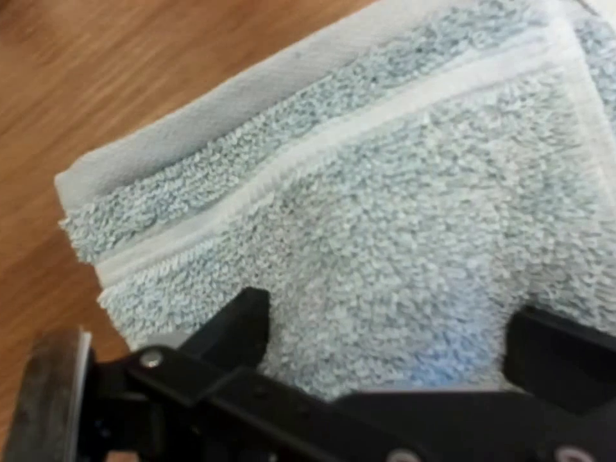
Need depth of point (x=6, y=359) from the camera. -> 178 mm.
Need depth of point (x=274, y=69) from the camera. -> 159 mm.
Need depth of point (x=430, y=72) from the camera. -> 150 mm.
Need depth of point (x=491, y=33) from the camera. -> 144 mm.
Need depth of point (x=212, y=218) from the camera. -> 161 mm.
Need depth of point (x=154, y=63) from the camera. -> 175 mm.
